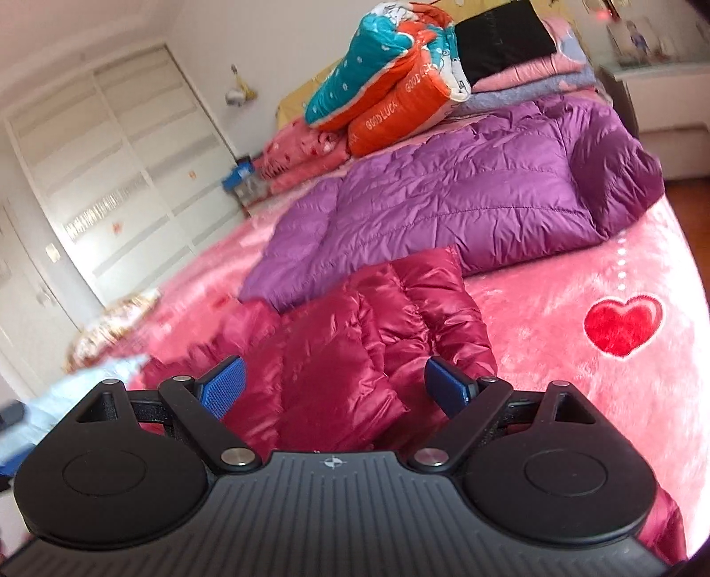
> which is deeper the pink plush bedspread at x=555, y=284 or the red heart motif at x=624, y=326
The pink plush bedspread.
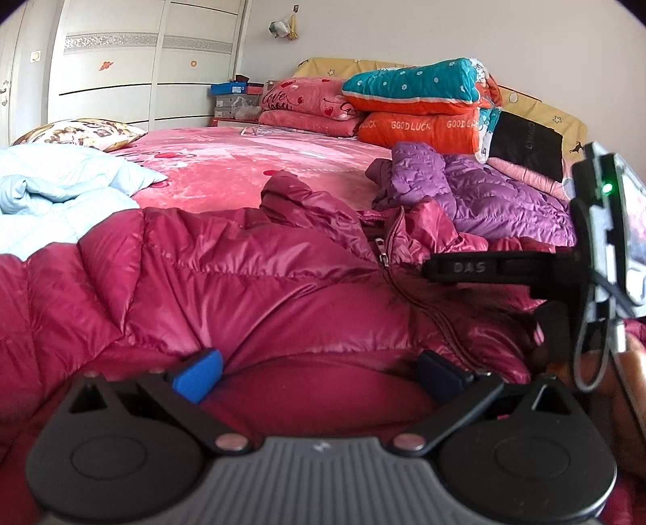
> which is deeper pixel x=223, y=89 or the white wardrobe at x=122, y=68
Pixel x=223, y=89.
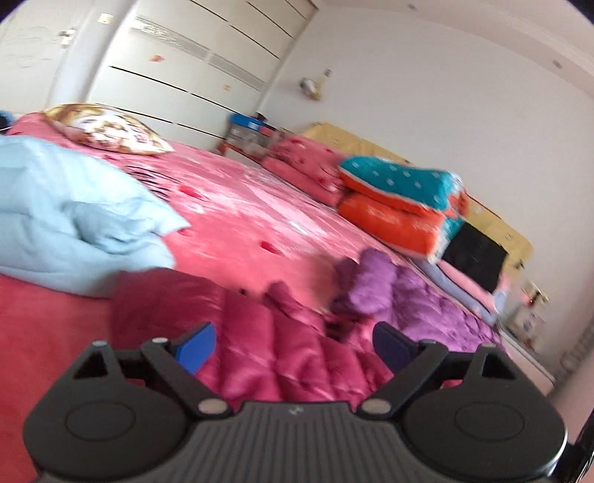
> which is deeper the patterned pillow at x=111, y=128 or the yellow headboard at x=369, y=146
The yellow headboard.
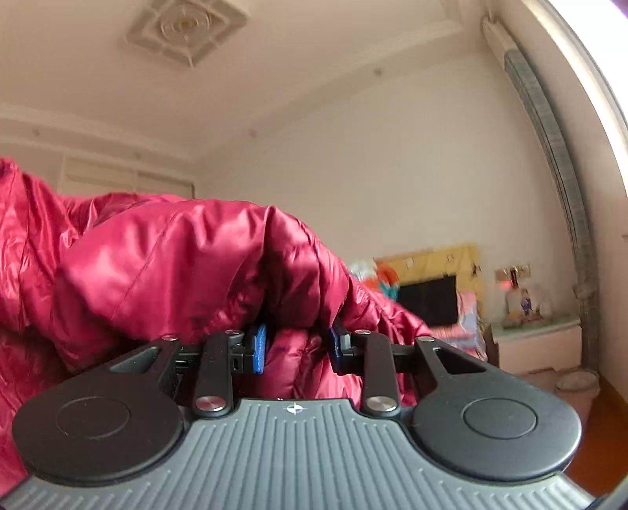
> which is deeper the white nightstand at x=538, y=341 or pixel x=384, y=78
Pixel x=384, y=78.
